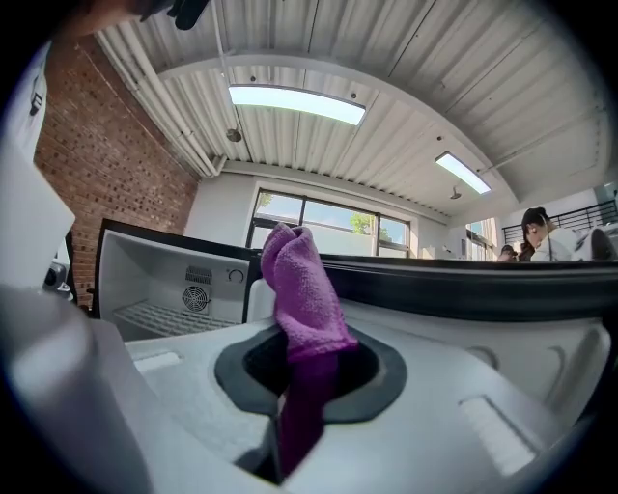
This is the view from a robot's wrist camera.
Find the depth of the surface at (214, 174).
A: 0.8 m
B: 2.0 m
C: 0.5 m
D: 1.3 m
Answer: B
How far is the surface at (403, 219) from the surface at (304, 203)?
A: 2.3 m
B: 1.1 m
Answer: A
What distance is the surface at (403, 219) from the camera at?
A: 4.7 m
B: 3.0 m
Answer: B
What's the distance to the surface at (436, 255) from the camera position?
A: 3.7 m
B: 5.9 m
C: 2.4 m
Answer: C
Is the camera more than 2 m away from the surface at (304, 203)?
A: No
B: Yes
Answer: B
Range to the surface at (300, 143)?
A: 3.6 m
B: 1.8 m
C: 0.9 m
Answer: B
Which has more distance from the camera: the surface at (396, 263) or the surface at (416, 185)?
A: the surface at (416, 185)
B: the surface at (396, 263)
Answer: A
